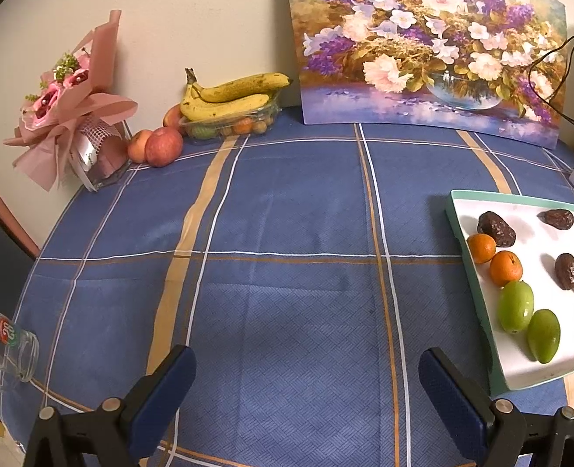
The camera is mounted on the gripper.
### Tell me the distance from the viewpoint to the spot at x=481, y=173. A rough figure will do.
32 cm.

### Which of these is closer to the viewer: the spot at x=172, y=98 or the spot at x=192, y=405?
The spot at x=192, y=405.

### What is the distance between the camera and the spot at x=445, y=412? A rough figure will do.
7 cm.

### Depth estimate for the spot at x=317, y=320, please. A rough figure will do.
23 cm.

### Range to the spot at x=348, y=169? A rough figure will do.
36 cm.

